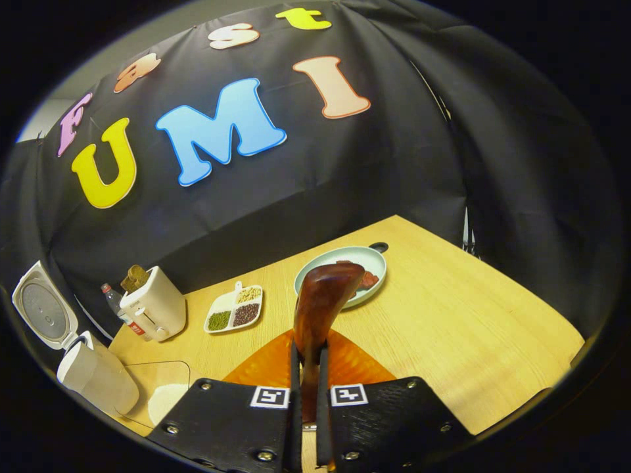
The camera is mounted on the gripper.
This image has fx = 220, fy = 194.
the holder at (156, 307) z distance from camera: 376 mm.
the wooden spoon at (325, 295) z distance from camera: 88 mm.
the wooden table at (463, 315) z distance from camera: 229 mm.
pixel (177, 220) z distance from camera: 530 mm.
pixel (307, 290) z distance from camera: 89 mm.
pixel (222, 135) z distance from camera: 483 mm.
